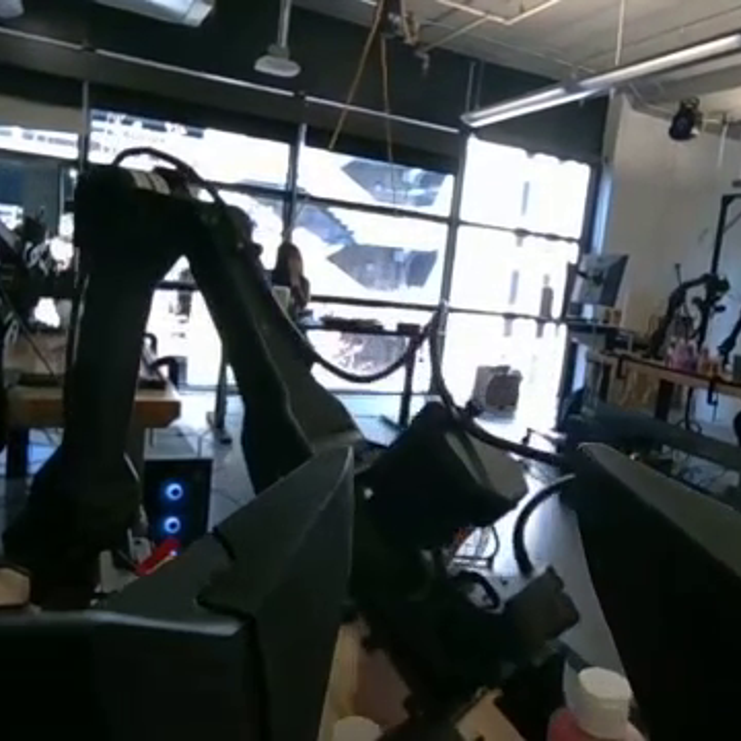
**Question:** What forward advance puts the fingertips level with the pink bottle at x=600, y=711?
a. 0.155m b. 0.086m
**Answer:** a. 0.155m

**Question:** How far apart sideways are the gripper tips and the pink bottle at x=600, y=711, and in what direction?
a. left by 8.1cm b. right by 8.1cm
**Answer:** b. right by 8.1cm

